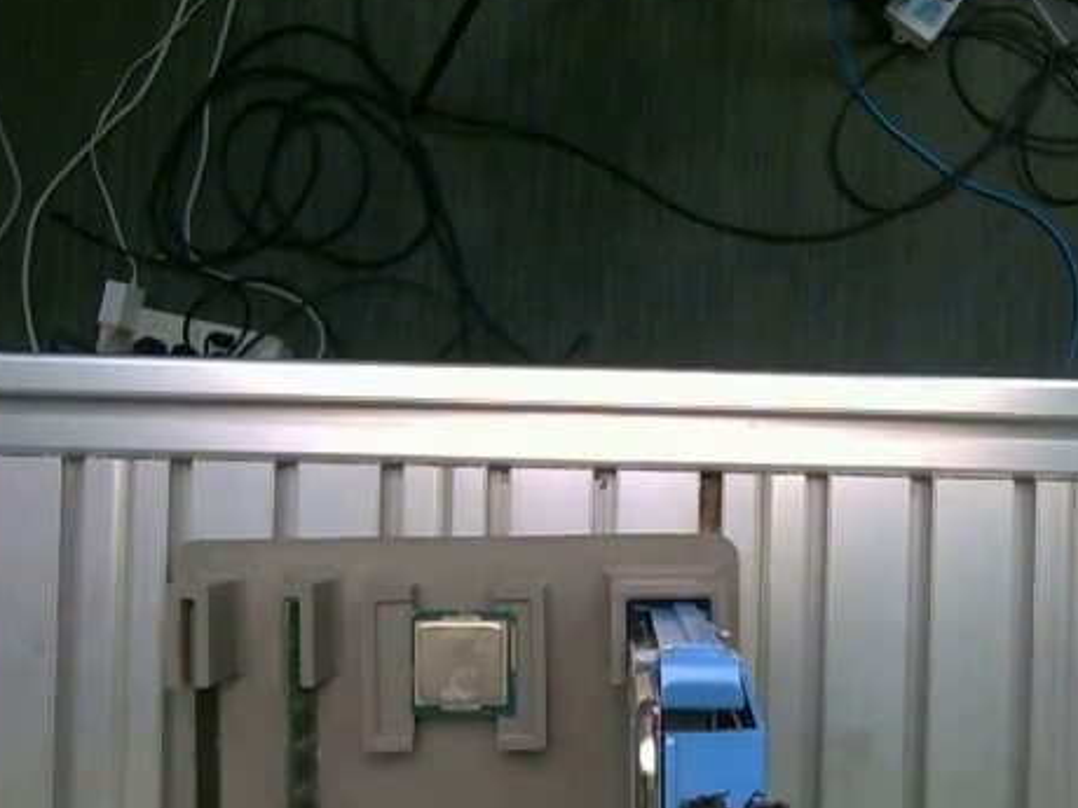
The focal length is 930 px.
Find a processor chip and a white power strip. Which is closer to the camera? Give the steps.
Processor chip: at (460, 652), depth ≈ 32.5 cm
White power strip: at (917, 12), depth ≈ 116.2 cm
Compare the depths: 32.5 < 116.2
Closer to the camera: processor chip
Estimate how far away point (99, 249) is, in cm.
118.4
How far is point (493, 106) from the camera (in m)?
1.18
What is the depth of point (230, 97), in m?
1.18
